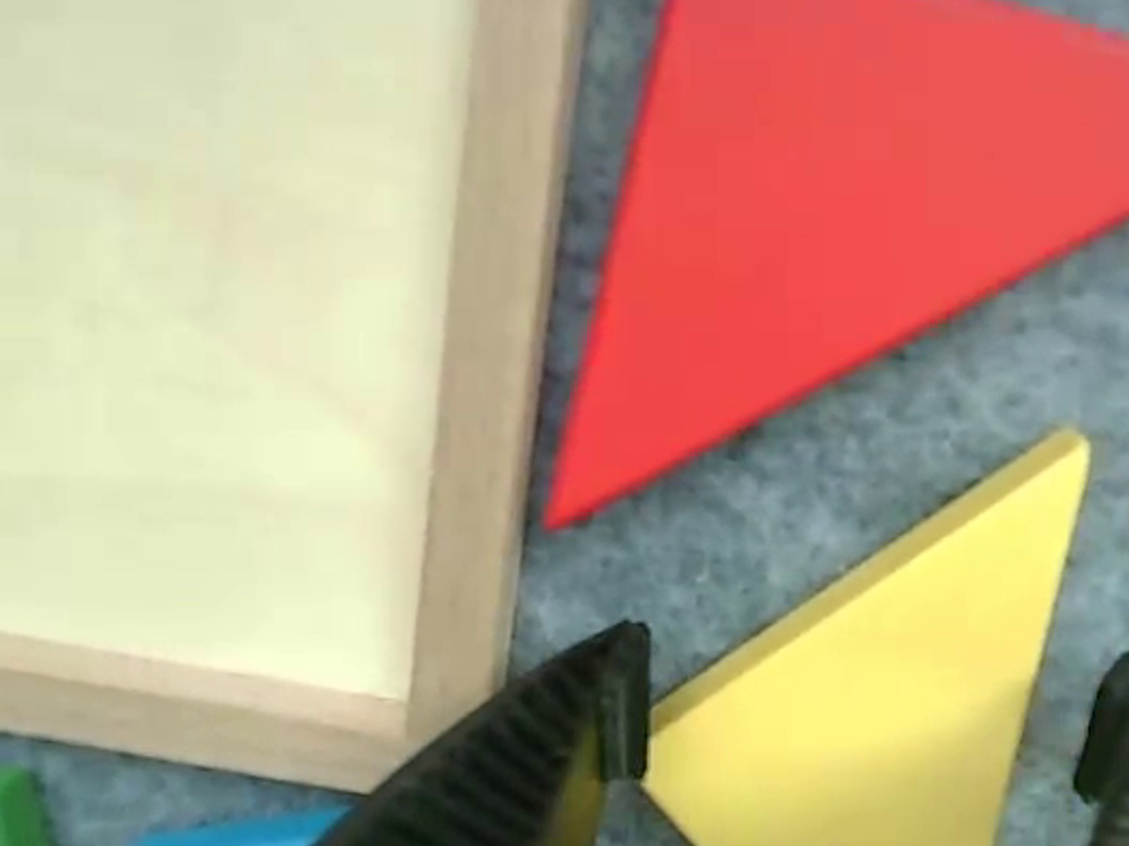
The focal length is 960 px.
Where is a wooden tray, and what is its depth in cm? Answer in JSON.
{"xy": [283, 168], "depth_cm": 11.0}
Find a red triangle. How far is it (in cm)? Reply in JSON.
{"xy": [868, 146], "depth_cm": 10.1}
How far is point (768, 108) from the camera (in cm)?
10.0
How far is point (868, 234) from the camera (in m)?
0.10
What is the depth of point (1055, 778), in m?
0.13
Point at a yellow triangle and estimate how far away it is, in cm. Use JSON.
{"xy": [836, 763], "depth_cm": 12.0}
